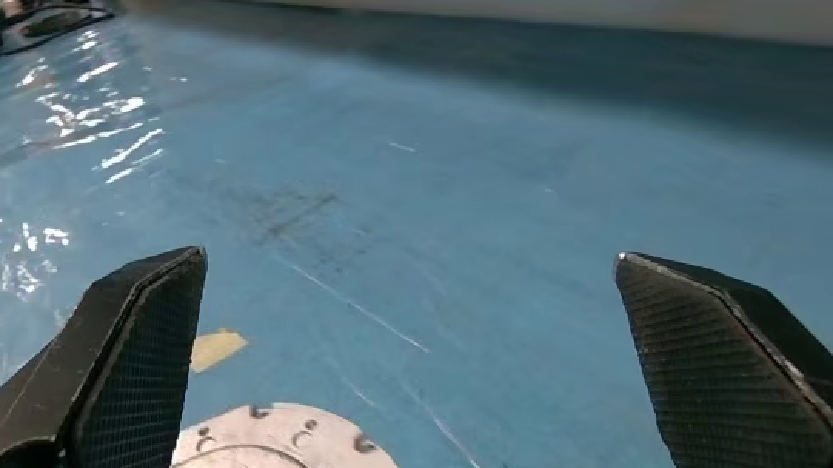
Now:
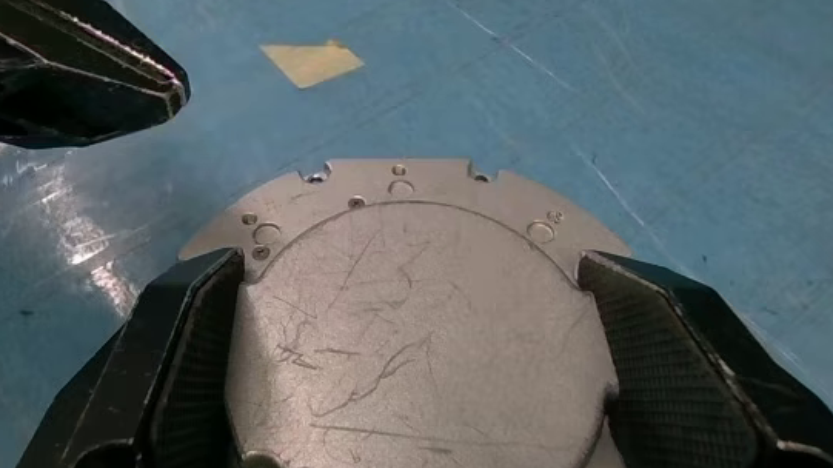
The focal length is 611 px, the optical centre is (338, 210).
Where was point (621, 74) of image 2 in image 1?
[443, 318]
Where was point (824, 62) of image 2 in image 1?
[593, 281]
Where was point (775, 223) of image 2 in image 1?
[558, 425]
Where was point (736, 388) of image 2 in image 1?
on the gripper
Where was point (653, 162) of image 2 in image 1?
[466, 389]
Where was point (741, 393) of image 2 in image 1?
on the gripper
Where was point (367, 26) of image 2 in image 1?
[252, 310]
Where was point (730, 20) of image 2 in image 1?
[525, 258]
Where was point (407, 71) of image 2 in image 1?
[281, 344]
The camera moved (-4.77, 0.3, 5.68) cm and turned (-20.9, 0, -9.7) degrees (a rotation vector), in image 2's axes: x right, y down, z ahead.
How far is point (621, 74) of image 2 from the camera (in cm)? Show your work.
In image 1: (443, 318)
Lens distortion: small
With the camera's turn undone = (443, 318) rotated by (20.9, 0, 9.7) degrees = (442, 110)
Parallax in x = 442 - 621 = -179 px
Pixels from centre = 442 - 338 = 104 px
Depth = (focal length · move right - pixels from centre · move ahead) / parallax = (611 · (-4.77) - 104 · 5.68) / (-179) = (-2914.47 - 590.72) / (-179) = -3505.19 / (-179) = 19.6 cm
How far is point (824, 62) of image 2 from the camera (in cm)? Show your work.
In image 1: (593, 281)
Lens distortion: small
With the camera's turn undone = (593, 281) rotated by (20.9, 0, 9.7) degrees = (599, 99)
Parallax in x = 599 - 824 = -225 px
Pixels from centre = 599 - 338 = 261 px
Depth = (focal length · move right - pixels from centre · move ahead) / parallax = (611 · (-4.77) - 261 · 5.68) / (-225) = (-2914.47 - 1482.48) / (-225) = -4396.95 / (-225) = 19.5 cm
